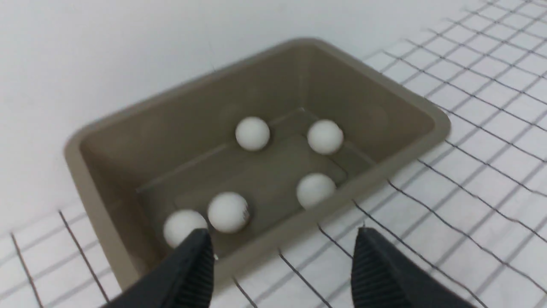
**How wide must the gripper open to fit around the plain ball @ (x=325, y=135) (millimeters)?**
45 millimeters

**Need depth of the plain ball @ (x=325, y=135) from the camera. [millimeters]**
477 millimeters

